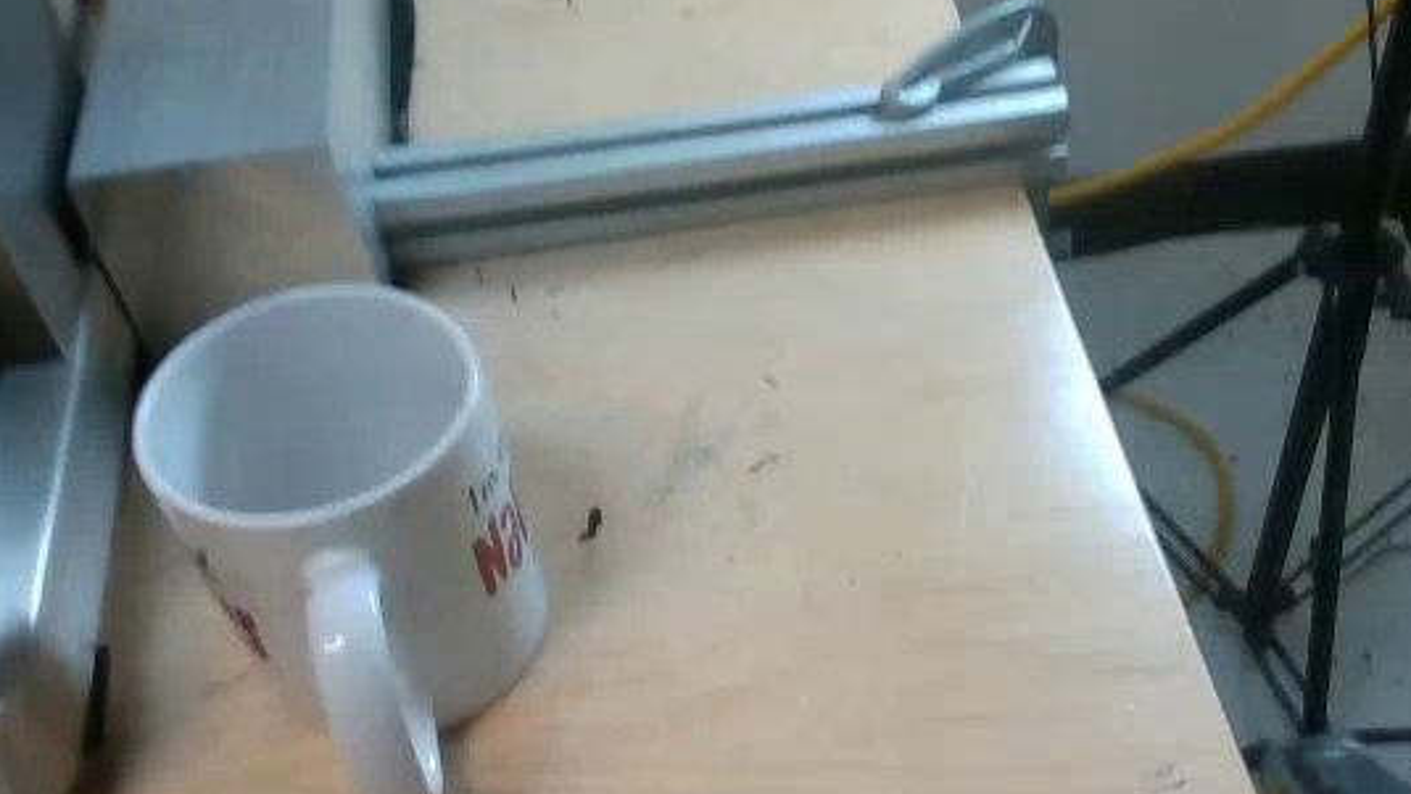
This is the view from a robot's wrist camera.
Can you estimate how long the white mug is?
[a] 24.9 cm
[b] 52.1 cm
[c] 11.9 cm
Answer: c
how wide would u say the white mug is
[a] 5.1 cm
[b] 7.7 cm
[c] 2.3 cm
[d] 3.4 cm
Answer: b
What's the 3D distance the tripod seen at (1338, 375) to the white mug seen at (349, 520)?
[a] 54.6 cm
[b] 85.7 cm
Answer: b
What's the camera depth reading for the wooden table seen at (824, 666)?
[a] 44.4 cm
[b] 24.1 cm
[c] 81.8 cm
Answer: a
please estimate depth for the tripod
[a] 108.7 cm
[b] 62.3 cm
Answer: a
